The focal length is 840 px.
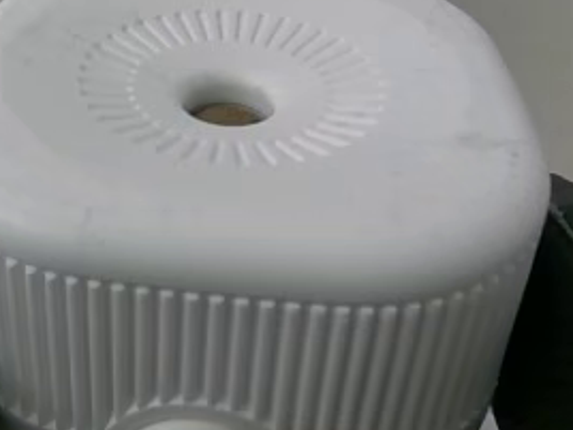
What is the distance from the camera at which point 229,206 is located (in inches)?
2.60

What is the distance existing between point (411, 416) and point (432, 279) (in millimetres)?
14

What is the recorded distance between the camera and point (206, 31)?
0.301 feet

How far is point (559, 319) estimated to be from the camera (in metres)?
0.08

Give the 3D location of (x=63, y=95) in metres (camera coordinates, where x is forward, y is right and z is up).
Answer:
(0.075, -0.021, 0.011)

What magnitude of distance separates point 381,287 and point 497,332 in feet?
0.05

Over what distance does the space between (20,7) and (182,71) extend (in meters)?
0.02

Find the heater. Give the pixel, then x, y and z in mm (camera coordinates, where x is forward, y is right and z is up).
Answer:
[225, 170], at (70, -5, 4)

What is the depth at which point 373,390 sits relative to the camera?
7.0 centimetres

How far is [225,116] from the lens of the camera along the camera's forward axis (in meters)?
0.09

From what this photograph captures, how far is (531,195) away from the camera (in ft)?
0.24

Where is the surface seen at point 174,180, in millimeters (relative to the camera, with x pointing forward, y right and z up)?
(67, -9, 3)

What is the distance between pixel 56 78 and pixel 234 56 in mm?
21

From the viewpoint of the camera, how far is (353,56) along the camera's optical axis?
0.293 ft

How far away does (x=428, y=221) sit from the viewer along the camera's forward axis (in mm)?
67
